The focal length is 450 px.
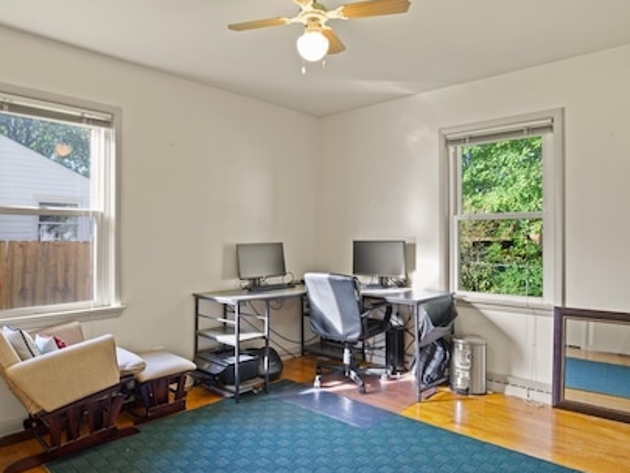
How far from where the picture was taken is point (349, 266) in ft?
15.6

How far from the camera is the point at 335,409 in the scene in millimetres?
3272

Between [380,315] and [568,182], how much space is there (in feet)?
6.50

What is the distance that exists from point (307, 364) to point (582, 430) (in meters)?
2.33

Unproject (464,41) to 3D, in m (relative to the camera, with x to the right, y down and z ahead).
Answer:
(1.01, -1.32, 3.05)

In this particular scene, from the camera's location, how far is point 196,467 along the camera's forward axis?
245 cm

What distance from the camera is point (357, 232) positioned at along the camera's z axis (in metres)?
4.67

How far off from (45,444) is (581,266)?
3674 millimetres

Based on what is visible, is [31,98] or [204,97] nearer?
[31,98]

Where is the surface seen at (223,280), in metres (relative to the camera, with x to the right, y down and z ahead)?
(-0.83, 0.40, 4.12)

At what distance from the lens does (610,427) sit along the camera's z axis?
2996mm

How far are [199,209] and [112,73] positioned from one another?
1226mm

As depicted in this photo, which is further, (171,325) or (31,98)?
(171,325)

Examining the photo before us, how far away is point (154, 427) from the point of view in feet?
9.74

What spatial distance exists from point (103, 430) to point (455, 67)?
3.51 metres

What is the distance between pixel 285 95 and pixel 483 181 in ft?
6.42

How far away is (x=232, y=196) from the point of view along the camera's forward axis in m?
4.21

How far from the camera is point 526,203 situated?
11.9 ft

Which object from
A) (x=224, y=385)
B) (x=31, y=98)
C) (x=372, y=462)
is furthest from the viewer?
(x=224, y=385)

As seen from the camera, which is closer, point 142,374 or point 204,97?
point 142,374

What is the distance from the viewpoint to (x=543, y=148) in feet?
11.6

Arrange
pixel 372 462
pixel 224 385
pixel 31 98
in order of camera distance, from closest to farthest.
pixel 372 462
pixel 31 98
pixel 224 385

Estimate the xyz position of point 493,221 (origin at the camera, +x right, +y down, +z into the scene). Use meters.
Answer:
(1.52, -0.13, 3.83)
